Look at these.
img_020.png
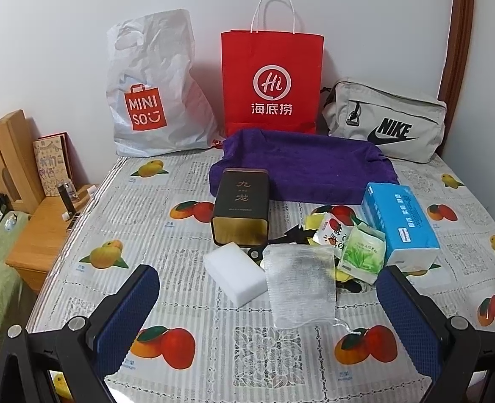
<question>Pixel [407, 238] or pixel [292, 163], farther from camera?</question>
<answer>Between pixel [407, 238] and pixel [292, 163], the greater distance from the camera belongs to pixel [292, 163].</answer>
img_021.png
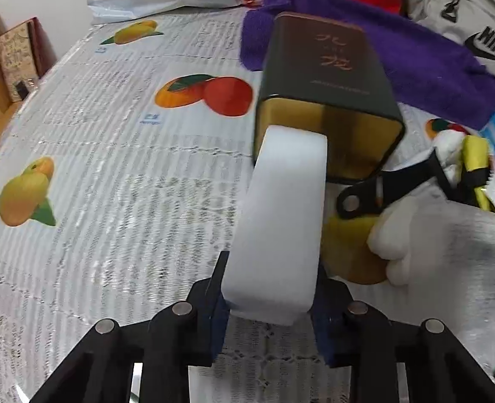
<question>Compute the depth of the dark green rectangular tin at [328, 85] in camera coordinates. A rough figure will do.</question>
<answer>The dark green rectangular tin at [328, 85] sits 116 mm from the camera.</answer>
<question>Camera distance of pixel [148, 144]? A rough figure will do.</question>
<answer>Along the camera's viewing axis, pixel [148, 144] is 174 mm out.</answer>
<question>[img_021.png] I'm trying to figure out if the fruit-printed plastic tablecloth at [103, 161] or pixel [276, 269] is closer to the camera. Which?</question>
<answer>Comparing the fruit-printed plastic tablecloth at [103, 161] and pixel [276, 269], the smaller distance from the camera belongs to pixel [276, 269].</answer>
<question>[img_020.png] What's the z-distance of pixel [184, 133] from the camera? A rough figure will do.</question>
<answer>Pixel [184, 133] appears at a camera distance of 554 mm.</answer>
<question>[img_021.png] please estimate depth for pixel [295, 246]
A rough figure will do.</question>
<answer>Along the camera's viewing axis, pixel [295, 246] is 85 mm out.</answer>
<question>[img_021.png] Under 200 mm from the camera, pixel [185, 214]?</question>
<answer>yes</answer>
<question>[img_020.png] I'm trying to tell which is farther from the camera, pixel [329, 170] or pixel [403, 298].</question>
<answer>Depth comparison of pixel [329, 170] and pixel [403, 298]: the farther is pixel [329, 170].</answer>
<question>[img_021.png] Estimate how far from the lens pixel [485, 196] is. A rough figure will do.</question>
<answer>Looking through the camera, pixel [485, 196] is about 105 mm away.</answer>
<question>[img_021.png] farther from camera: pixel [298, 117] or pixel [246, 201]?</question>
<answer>Of pixel [298, 117] and pixel [246, 201], the camera is farther from pixel [298, 117].</answer>
